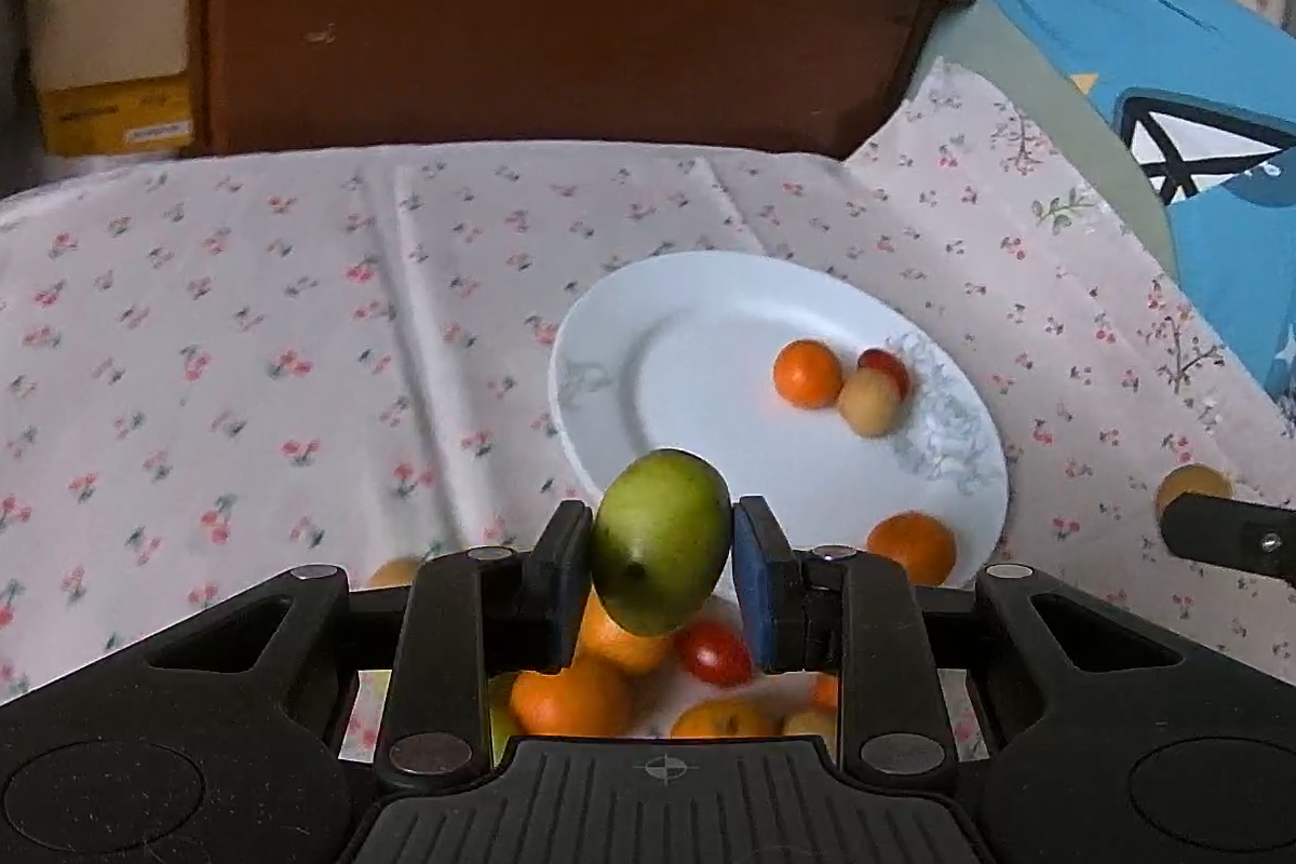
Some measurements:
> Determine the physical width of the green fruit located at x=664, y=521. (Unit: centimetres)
2.5 centimetres
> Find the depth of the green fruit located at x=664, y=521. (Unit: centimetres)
13.9 centimetres
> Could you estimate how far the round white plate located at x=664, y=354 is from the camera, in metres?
0.351 metres
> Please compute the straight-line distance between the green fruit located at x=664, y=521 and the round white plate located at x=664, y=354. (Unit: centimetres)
21.3 centimetres
